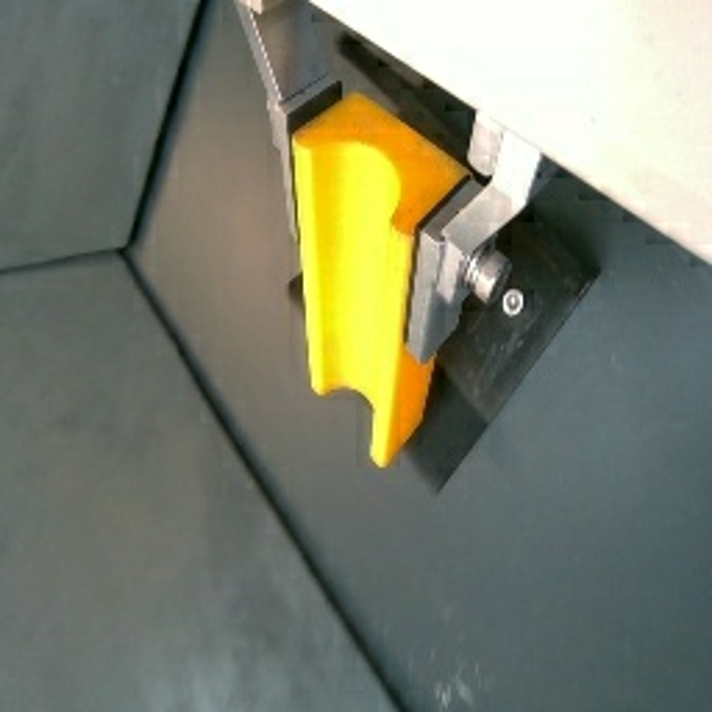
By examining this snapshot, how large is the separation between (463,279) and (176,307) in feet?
1.005

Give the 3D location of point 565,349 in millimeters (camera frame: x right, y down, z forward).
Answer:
(107, -3, 212)

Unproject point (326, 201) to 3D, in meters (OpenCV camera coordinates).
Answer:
(-0.007, -0.038, 0.142)

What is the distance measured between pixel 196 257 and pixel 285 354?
102 millimetres

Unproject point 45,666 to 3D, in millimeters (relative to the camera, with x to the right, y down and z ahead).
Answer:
(-201, 155, 286)

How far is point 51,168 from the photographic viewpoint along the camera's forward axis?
0.343 meters

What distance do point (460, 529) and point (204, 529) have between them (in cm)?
18.0

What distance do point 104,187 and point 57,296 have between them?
0.280 ft

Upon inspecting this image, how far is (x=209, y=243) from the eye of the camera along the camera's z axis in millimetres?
332

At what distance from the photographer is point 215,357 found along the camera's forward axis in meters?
0.344

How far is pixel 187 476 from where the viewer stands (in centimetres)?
32.4

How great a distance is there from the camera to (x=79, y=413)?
0.339m

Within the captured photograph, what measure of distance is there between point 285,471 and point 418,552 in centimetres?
10.7

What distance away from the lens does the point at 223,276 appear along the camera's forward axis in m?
0.329

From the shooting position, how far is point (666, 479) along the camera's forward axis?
0.196 meters

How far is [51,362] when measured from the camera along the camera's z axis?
0.352 meters

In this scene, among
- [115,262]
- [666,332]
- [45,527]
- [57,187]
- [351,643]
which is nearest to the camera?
[666,332]

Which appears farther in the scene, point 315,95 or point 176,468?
point 176,468

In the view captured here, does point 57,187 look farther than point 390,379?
Yes

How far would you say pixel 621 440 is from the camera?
0.667 ft

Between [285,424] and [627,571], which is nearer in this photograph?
[627,571]

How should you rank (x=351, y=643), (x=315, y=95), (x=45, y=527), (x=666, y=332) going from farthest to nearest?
(x=45, y=527) > (x=351, y=643) > (x=666, y=332) > (x=315, y=95)

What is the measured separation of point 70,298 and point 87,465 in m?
0.117
